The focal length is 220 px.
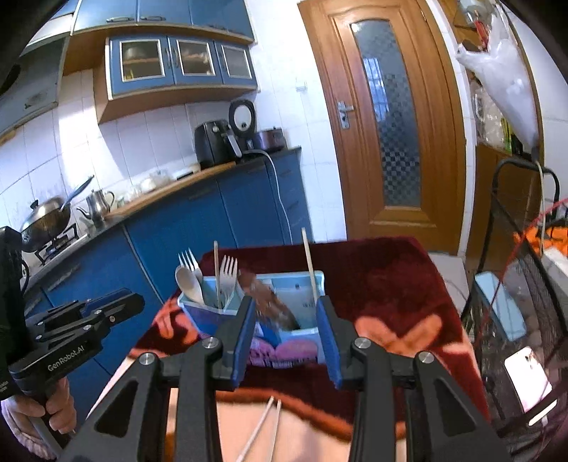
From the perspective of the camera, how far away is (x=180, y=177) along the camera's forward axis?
3.266ft

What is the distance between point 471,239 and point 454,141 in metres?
0.594

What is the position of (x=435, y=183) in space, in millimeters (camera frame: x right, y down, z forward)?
(938, -392, 1076)

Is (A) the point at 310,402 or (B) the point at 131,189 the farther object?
(B) the point at 131,189

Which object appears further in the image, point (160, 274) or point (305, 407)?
point (160, 274)

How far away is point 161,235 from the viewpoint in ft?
2.369

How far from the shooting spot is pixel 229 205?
39.42 inches

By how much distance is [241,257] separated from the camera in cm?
56.4

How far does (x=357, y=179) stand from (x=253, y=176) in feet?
2.255

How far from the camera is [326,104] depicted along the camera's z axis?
3.833 ft

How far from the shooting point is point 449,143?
0.901 meters

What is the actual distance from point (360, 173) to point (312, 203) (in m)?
0.461

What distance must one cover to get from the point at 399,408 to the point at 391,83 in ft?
4.740

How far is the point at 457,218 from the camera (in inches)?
42.39

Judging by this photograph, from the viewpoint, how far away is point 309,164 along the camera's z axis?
4.887 ft

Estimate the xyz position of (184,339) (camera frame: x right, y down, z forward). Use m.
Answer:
(-0.194, 0.179, 0.361)

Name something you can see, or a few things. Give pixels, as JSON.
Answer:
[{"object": "wire rack", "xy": [525, 302]}, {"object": "phone", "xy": [529, 377]}]

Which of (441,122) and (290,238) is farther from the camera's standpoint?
(290,238)
